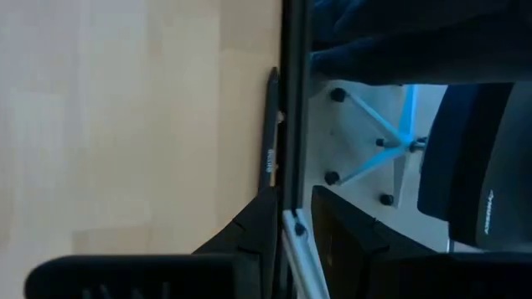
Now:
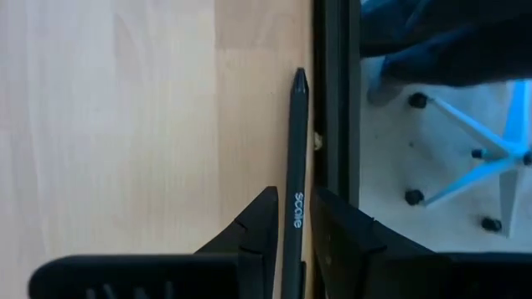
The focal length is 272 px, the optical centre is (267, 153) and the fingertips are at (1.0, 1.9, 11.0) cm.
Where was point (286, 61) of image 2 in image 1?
[264, 62]
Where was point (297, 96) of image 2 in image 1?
[272, 87]
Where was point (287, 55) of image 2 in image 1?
[265, 58]
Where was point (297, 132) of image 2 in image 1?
[270, 121]
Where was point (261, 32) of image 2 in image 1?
[249, 36]
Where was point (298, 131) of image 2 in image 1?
[271, 120]
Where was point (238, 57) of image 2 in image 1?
[232, 57]
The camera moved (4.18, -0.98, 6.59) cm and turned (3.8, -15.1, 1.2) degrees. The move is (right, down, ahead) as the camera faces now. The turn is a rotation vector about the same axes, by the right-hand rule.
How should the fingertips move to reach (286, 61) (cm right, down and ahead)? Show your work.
Same point in image 1: (264, 62)
Lens distortion: small
With the camera's turn undone = (264, 62) rotated by (-3.8, 15.1, -1.2) degrees = (335, 79)
Disparity in x = 335 − 286 = 49 px
Pixels from centre = 335 − 267 = 68 px
Depth = (focal length × move right − pixels from centre × move ahead) / disparity = (272 × 4.18 − 68 × 6.59) / 49 = (1136.96 − 448.12) / 49 = 688.84 / 49 = 14.1 cm
Right of the camera = (x − centre x) × depth / focal length = (286 − 267) × 14.1 / 272 = 1.0 cm
Down from the camera = (y − centre y) × depth / focal length = (61 − 153) × 14.1 / 272 = -4.8 cm
Offset = (right, down, depth) − fingertips = (1.0, -4.8, 14.1) − (1.0, 1.9, 11.0) = (0.0, -6.7, 3.1) cm
Would closing now pinch that exact spot? no
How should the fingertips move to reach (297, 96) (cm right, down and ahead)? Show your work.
Same point in image 1: (272, 87)
Lens distortion: small
With the camera's turn undone = (272, 87) rotated by (-3.8, 15.1, -1.2) degrees = (344, 103)
Disparity in x = 344 − 297 = 47 px
Pixels from centre = 344 − 267 = 77 px
Depth = (focal length × move right − pixels from centre × move ahead) / disparity = (272 × 4.18 − 77 × 6.59) / 47 = (1136.96 − 507.43) / 47 = 629.53 / 47 = 13.4 cm
Right of the camera = (x − centre x) × depth / focal length = (297 − 267) × 13.4 / 272 = 1.5 cm
Down from the camera = (y − centre y) × depth / focal length = (96 − 153) × 13.4 / 272 = -2.8 cm
Offset = (right, down, depth) − fingertips = (1.5, -2.8, 13.4) − (1.0, 1.9, 11.0) = (0.5, -4.7, 2.4) cm
Would closing now pinch that exact spot? no
